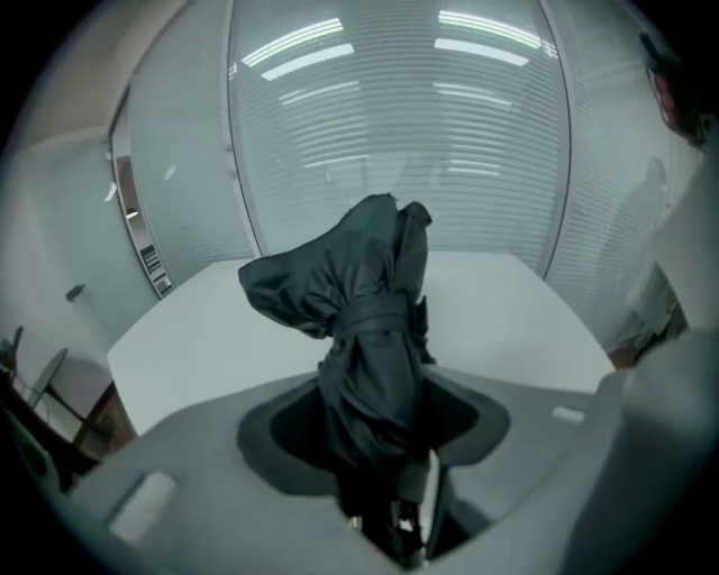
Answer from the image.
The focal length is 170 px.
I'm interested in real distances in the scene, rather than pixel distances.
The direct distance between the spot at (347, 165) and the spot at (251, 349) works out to 50 cm.
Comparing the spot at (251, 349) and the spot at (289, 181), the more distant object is the spot at (289, 181).
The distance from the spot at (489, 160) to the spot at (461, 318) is 44 cm.
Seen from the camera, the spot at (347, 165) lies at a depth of 42 cm.
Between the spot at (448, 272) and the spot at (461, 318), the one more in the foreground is the spot at (461, 318).
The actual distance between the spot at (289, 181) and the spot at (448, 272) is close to 54 cm.
